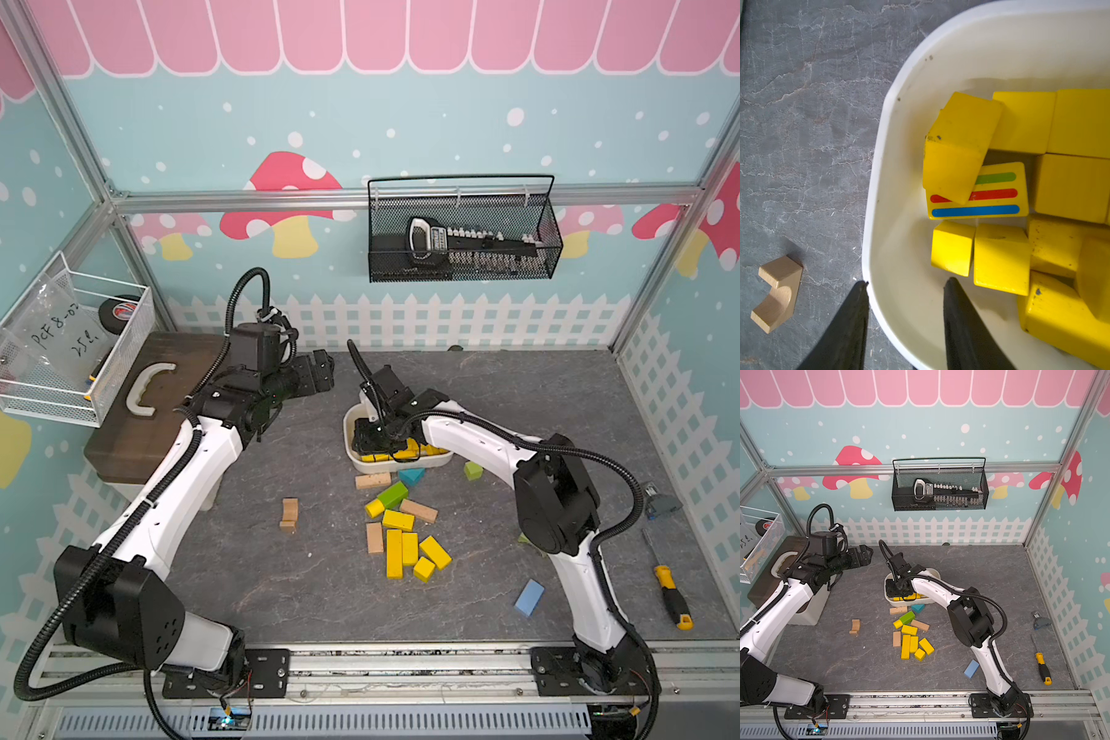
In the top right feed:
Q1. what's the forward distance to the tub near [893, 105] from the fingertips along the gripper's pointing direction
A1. 0.055 meters

